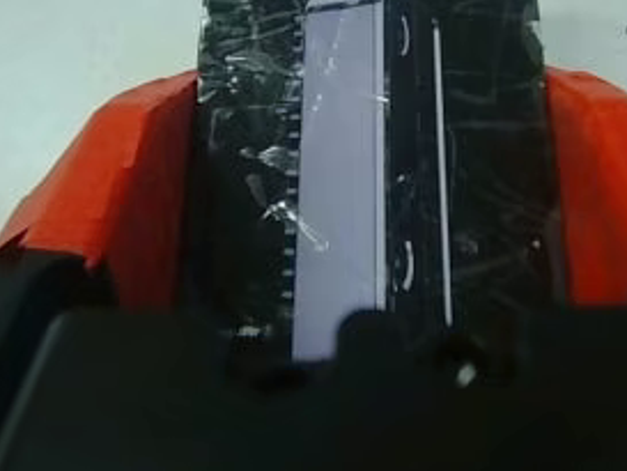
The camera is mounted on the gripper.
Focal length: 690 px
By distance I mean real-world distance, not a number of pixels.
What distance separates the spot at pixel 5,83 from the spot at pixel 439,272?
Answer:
Around 82 millimeters, point to point.
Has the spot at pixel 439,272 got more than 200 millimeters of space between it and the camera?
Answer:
no
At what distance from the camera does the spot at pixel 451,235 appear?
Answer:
The camera is 100 millimeters from the spot at pixel 451,235.
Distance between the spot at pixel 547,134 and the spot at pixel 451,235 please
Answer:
Around 23 millimeters.
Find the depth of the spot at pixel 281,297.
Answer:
The spot at pixel 281,297 sits about 101 millimeters away.
